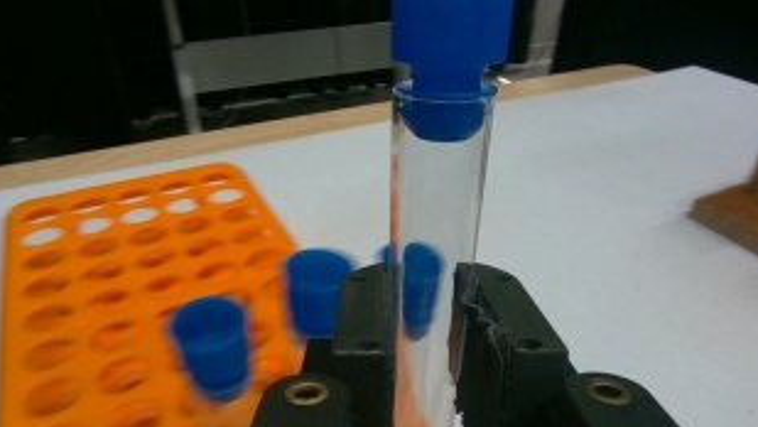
Input: If air were blown at the blue cap at (207,327) from the photo's middle outward, which way would the blue cap at (207,327) be pushed, left or right?
Output: left
Input: Where would you grab the blue cap at (207,327), its right or left side, to pull it in toward the middle of the image?
Output: right
